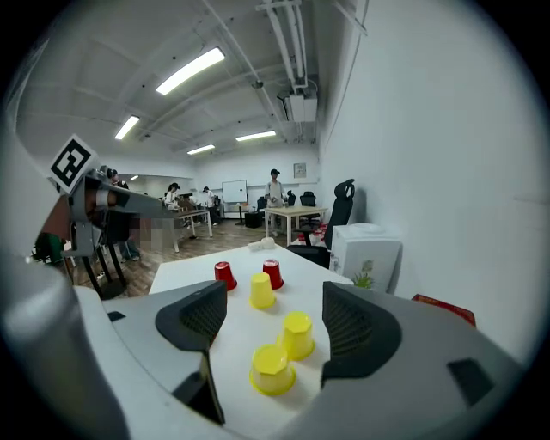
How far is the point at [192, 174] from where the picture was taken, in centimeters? 583 cm
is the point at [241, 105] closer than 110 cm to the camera nope
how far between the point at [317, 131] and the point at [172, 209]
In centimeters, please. 484 cm
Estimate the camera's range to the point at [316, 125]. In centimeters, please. 334 cm
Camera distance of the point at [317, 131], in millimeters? 3551 mm
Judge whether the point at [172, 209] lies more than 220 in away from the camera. nope
